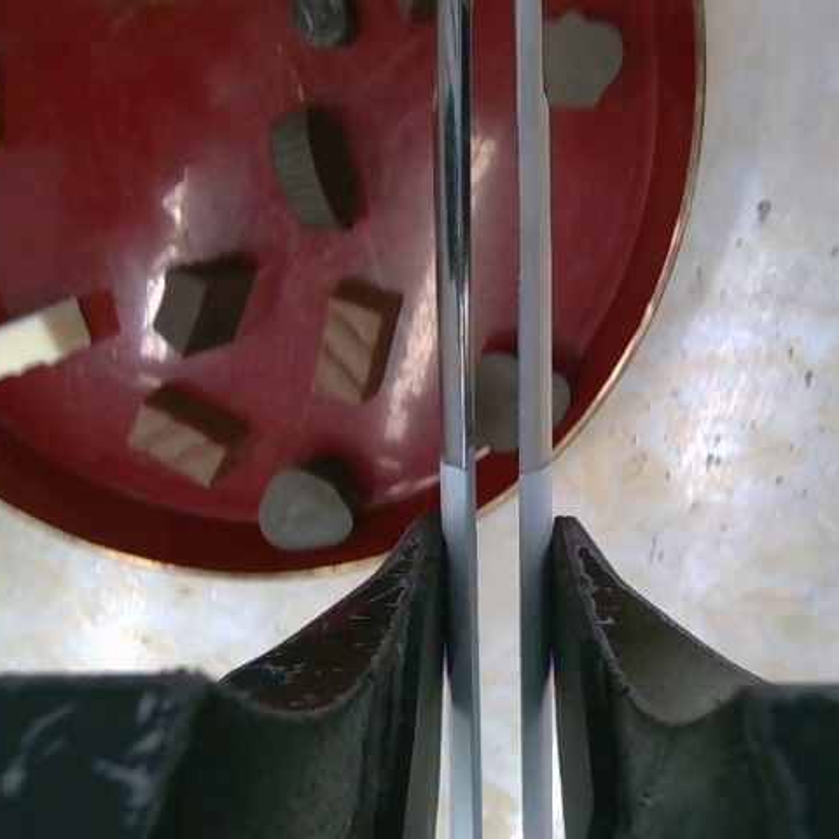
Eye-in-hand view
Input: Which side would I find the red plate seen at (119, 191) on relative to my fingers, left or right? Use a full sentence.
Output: To bring the tool in line with the red plate seen at (119, 191), nudge it left.
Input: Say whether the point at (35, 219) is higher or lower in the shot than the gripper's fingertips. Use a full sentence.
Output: In the shot, the point at (35, 219) appears higher than the gripper's fingertips.
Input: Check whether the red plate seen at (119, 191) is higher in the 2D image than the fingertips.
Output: Yes.
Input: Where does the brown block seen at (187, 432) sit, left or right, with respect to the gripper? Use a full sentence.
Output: In the photo, the brown block seen at (187, 432) is found to the left of the gripper.
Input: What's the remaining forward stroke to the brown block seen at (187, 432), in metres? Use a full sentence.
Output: The fingertips would draw level with the brown block seen at (187, 432) after a forward move of 0.08 metres.
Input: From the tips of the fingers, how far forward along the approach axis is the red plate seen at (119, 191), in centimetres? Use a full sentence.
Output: The gripper's remaining advance to be level with the red plate seen at (119, 191) is 14 centimetres.
